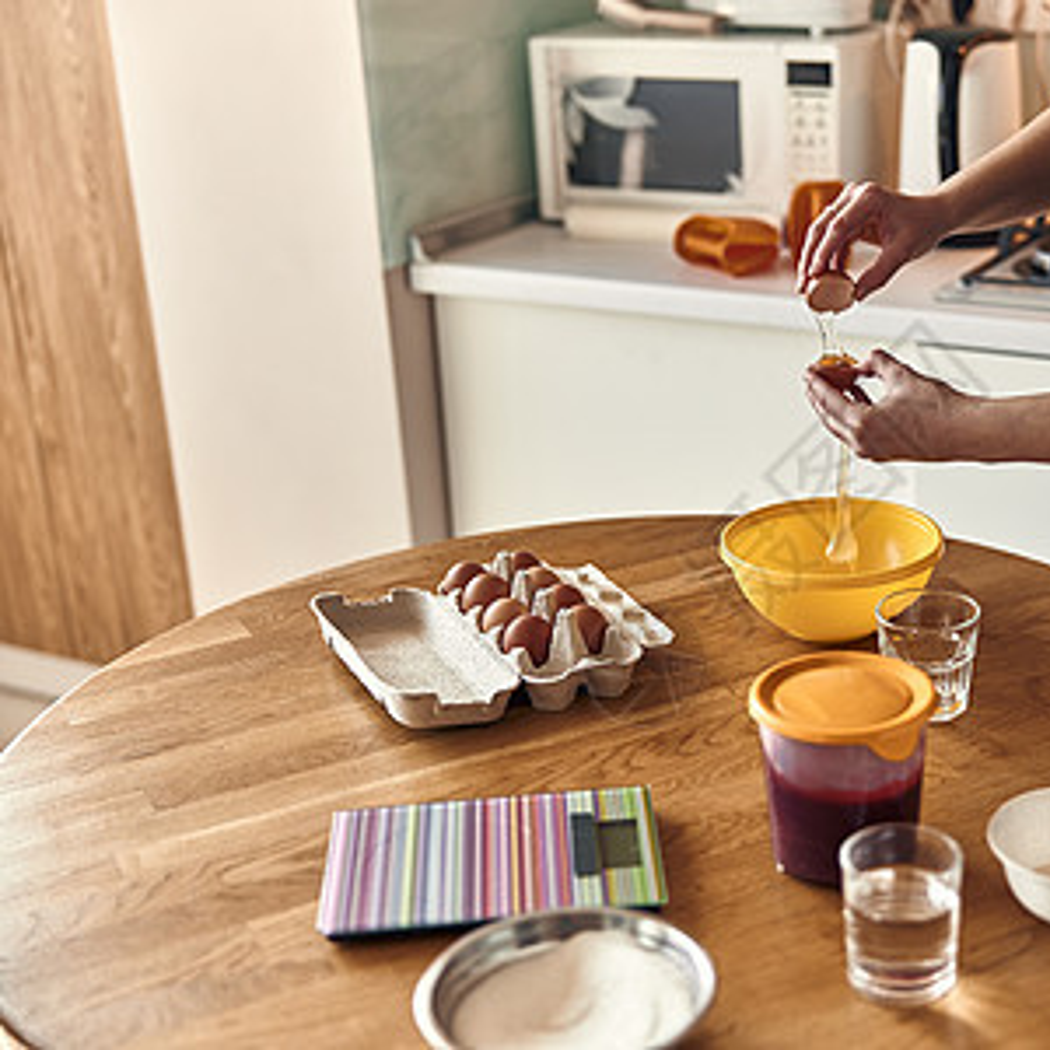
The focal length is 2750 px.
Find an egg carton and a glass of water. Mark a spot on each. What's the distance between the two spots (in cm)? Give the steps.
Egg carton: pixel (474, 659), depth ≈ 194.9 cm
Glass of water: pixel (901, 911), depth ≈ 159.7 cm
Offset in the image plane ≈ 31.5 cm
Depth offset = 194.9 - 159.7 = 35.2 cm
Straight-line distance = √(offset in the image plane² + depth offset²) = √(31.5² + 35.2²) = 47.2 cm
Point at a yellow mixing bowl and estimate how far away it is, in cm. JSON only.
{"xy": [824, 582], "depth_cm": 194.4}
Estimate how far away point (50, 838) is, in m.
1.77
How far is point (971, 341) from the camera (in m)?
2.70
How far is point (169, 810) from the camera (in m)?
1.79
